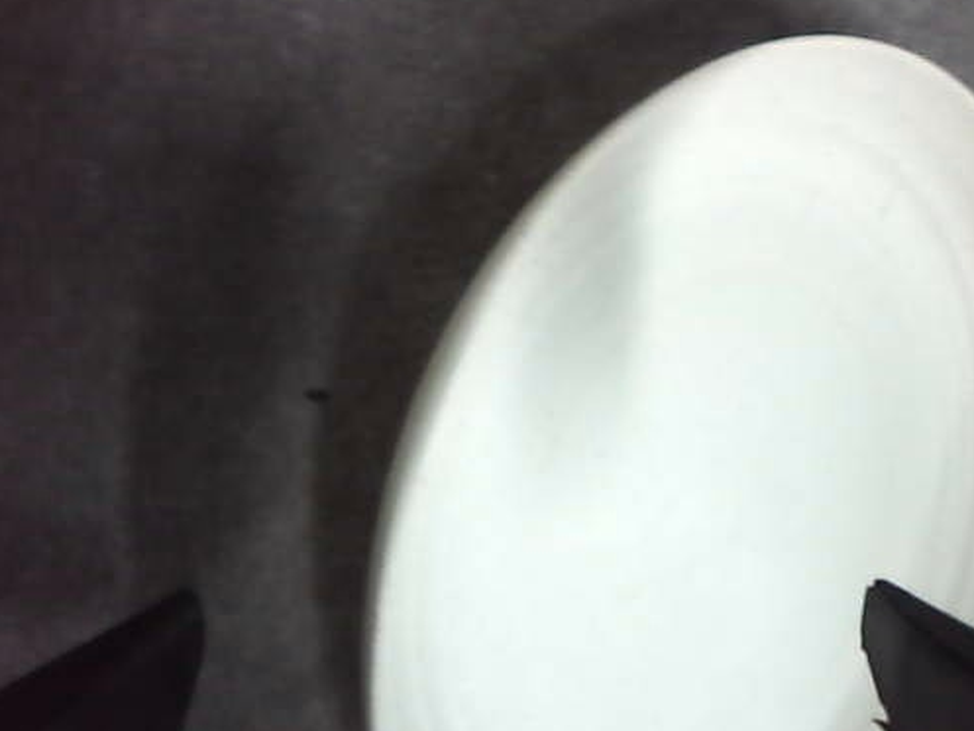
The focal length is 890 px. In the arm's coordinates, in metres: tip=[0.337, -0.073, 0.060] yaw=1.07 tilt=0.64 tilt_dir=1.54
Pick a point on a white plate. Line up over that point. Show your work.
White plate: pixel (755, 374)
Going straight down, the gripper lands at: (439, 561)
Error right in the picture ≈ 0.083 m
Error up in the picture ≈ 0.028 m
Picture right, in the arm's axes = (cos(yaw), sin(yaw)) = (cos(1.07), sin(1.07)) = (0.480, 0.877)
Picture up, in the arm's axes = (-sin(yaw), cos(yaw)) = (-0.877, 0.480)
Move = error right · picture right + error up · picture up = 0.083 · (0.480, 0.877) + 0.028 · (-0.877, 0.480) = (0.015, 0.086) m
Target = tip + move = (0.337, -0.073) + (0.015, 0.086) = (0.352, 0.013) m
Length of the move = √(0.015² + 0.086²) = 0.087 m
Lined up before moving (within 0.02 m)? 0.087 ≥ 0.02, so no
